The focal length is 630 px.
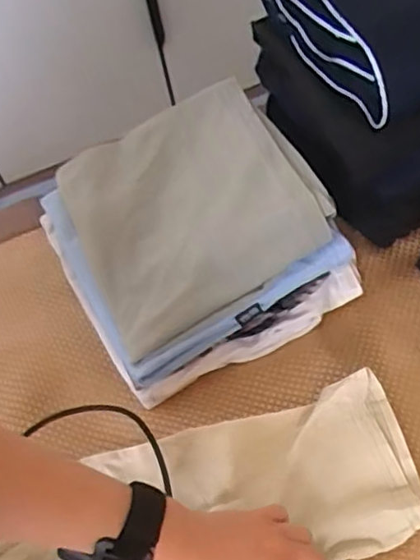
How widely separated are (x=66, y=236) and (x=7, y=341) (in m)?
0.128

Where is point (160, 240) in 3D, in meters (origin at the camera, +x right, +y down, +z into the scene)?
(-0.045, -0.035, 0.601)

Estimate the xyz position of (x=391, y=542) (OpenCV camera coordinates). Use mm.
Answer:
(136, 197, 447)

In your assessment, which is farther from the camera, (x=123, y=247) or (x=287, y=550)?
(x=123, y=247)

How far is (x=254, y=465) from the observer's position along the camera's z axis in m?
0.503

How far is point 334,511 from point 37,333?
329 mm

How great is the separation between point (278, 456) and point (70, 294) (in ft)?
0.912

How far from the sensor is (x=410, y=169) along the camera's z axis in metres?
0.575

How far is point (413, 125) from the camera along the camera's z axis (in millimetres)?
543

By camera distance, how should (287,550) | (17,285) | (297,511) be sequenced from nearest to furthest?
1. (287,550)
2. (297,511)
3. (17,285)

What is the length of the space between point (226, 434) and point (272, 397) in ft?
0.185

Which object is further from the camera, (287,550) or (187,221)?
(187,221)

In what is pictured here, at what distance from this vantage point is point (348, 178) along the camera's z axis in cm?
57.2

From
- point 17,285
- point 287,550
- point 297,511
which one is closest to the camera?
point 287,550

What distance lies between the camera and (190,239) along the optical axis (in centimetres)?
58.5

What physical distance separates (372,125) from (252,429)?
27.1 cm

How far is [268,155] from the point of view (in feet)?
1.932

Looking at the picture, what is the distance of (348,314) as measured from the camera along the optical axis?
590 millimetres

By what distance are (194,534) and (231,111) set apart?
0.420 metres

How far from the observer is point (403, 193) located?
598 millimetres

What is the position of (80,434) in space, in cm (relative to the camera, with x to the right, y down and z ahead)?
(-11.2, 13.6, 55.2)

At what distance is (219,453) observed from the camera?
51.5 centimetres
